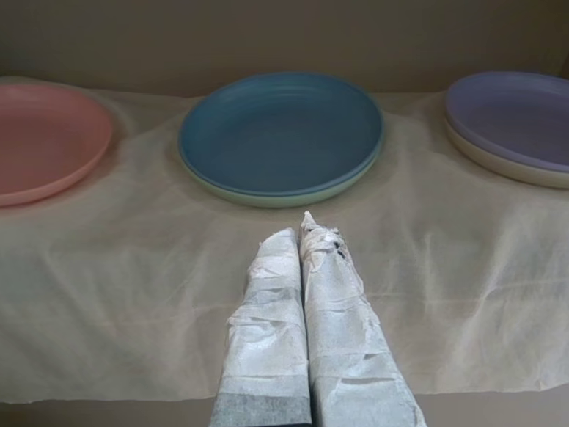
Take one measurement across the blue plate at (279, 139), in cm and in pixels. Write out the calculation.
Real size ≈ 18.9 cm
Endpoints: (179, 139), (381, 139)
Size in the image = 381 − 179 = 202 px
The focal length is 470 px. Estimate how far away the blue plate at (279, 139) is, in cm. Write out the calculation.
Distance = focal length × real size ÷ size in the image = 470 × 18.9 ÷ 202 = 44.0 cm
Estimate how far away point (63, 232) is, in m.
0.398
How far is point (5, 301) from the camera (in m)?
0.407
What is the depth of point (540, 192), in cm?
40.5
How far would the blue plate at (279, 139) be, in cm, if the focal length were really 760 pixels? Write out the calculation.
Distance = focal length × real size ÷ size in the image = 760 × 18.9 ÷ 202 = 71.1 cm
